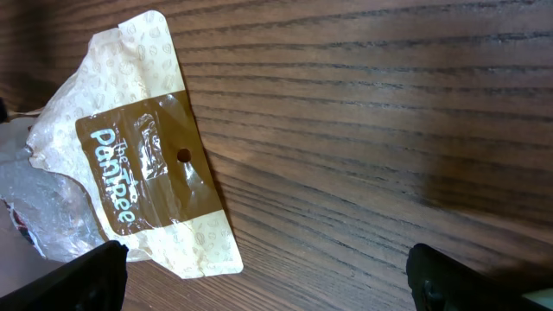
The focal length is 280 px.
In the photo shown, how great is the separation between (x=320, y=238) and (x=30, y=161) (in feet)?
0.608

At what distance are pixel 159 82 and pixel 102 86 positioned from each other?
0.031 m

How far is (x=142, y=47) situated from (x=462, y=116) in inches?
6.03

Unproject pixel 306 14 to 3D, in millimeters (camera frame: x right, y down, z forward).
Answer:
(13, -56, 112)

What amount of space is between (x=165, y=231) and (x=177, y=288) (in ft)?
0.236

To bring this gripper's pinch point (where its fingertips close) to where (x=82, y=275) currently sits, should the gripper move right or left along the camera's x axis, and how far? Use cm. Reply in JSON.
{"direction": "left", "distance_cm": 5.0}

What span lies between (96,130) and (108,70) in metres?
0.033

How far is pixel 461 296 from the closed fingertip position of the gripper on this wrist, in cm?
5.4

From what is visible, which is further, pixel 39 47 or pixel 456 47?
pixel 39 47

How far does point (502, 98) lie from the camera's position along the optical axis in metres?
0.091

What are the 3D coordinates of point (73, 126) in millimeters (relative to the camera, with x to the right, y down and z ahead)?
(-112, -15, 155)

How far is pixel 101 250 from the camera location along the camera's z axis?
82 mm

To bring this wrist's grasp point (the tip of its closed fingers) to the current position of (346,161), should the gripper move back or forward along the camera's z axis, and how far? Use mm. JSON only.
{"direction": "forward", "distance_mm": 26}

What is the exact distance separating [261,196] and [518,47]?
0.384 feet

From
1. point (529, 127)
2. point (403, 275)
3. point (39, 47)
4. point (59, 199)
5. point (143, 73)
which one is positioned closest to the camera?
point (529, 127)

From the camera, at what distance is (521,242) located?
0.099 meters

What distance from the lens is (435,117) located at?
0.101 meters

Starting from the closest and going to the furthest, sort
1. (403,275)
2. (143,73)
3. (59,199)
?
(403,275), (143,73), (59,199)

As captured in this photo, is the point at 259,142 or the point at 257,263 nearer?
the point at 259,142

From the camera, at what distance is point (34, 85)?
221 millimetres

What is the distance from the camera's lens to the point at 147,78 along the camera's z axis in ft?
0.490

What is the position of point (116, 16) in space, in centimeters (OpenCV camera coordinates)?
(-9.1, -7.9, 16.0)

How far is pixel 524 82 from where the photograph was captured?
3.45 inches

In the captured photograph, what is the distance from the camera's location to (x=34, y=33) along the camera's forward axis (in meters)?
0.203

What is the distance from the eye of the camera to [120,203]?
0.160 m

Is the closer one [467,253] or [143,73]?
[467,253]

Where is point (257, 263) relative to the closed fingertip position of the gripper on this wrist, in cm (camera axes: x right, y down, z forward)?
(-0.9, 2.9, 6.8)
